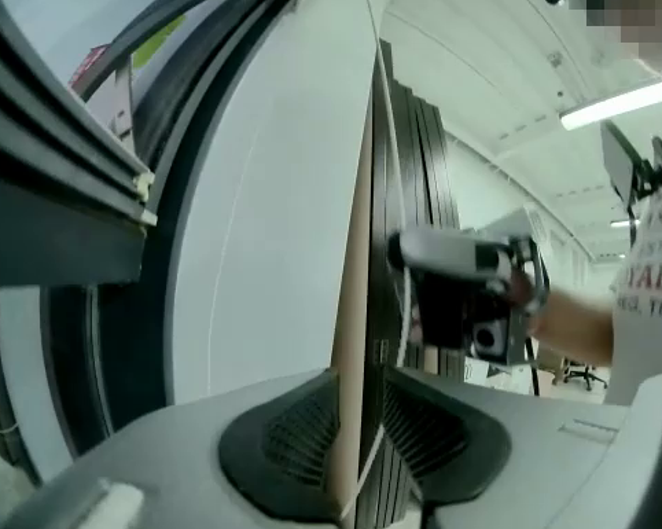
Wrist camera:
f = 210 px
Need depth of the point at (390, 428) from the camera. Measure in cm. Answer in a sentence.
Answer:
From the viewpoint of this photo, the point at (390, 428) is 8.2 centimetres away.
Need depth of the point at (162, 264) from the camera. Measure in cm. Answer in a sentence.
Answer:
From the viewpoint of this photo, the point at (162, 264) is 24.3 centimetres away.
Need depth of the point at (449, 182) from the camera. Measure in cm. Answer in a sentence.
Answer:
From the viewpoint of this photo, the point at (449, 182) is 62.7 centimetres away.
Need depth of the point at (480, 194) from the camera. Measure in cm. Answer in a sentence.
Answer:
From the viewpoint of this photo, the point at (480, 194) is 195.3 centimetres away.
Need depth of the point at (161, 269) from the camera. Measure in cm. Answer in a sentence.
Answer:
From the viewpoint of this photo, the point at (161, 269) is 24.2 centimetres away.
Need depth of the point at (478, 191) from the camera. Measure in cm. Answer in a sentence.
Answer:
From the viewpoint of this photo, the point at (478, 191) is 195.2 centimetres away.
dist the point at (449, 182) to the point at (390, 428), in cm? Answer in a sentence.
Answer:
Going straight from the point at (449, 182) to the point at (390, 428) covers 76.2 centimetres.
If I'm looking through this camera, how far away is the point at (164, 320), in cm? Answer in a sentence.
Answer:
The distance from the camera to the point at (164, 320) is 25.6 centimetres.
